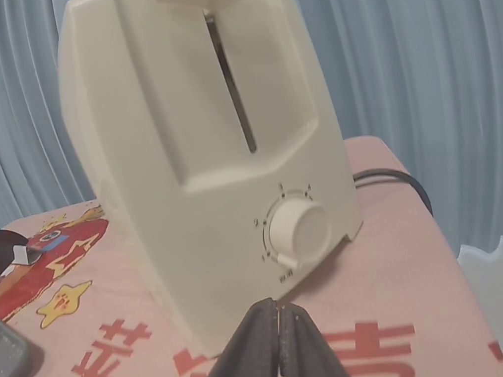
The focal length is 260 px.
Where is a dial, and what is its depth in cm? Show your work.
Location: (299, 228)
Edge pixels: (298, 197), (300, 267)
Size in pixels = √((300 - 298)² + (267 - 197)²) = 70 px
True size ≈ 3.0 cm
Depth = focal length × true size / size in pixels = 260 × 3.0 / 70 = 11.1 cm
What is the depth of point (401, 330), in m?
0.088
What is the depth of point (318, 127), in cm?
13.1
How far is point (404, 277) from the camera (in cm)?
11.3
